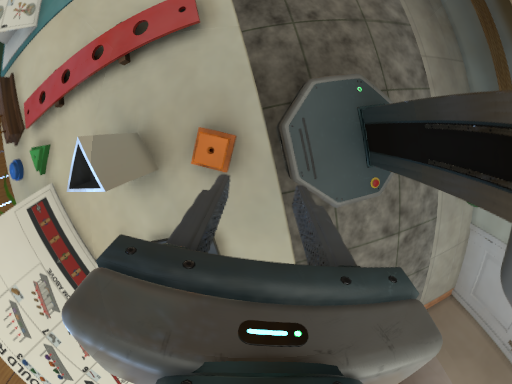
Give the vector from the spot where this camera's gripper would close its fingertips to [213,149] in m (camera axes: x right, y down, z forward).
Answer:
(-0.052, -0.046, 0.017)

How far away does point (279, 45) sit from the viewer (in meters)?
0.90

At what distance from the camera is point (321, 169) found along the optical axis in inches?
31.96

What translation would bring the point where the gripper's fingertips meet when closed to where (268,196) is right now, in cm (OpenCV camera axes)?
(1.0, 0.6, 5.5)

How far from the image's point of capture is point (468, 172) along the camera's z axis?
0.28 m

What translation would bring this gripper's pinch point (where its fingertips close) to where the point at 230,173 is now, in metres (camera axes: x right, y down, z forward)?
(-0.037, -0.022, 0.048)

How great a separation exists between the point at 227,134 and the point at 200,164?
0.154 ft

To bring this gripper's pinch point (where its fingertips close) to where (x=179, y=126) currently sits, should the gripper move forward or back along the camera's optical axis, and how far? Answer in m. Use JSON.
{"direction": "forward", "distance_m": 0.033}

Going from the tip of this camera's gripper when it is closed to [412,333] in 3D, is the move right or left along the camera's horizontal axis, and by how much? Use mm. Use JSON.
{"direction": "right", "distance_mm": 45}

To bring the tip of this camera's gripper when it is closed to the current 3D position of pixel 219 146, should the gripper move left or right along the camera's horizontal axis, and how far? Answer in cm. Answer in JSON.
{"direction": "left", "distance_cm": 4.5}

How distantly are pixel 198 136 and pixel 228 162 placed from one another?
4.5 centimetres

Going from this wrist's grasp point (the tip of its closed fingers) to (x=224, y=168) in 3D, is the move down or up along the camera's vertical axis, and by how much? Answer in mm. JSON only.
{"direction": "up", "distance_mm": 26}

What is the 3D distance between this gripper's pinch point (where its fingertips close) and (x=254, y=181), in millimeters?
52

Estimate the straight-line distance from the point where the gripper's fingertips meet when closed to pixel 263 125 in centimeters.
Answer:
8.3

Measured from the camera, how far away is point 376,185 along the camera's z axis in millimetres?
814

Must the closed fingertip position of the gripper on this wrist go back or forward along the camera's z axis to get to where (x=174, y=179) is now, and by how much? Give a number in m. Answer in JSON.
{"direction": "forward", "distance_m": 0.051}

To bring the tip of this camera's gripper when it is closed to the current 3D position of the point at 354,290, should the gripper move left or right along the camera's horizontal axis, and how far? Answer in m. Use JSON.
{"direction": "right", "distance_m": 0.030}

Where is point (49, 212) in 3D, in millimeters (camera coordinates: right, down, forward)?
(-366, 36, 246)

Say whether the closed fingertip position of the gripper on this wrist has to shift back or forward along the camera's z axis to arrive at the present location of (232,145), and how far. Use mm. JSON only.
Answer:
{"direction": "forward", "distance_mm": 25}

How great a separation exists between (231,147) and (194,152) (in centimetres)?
4.4
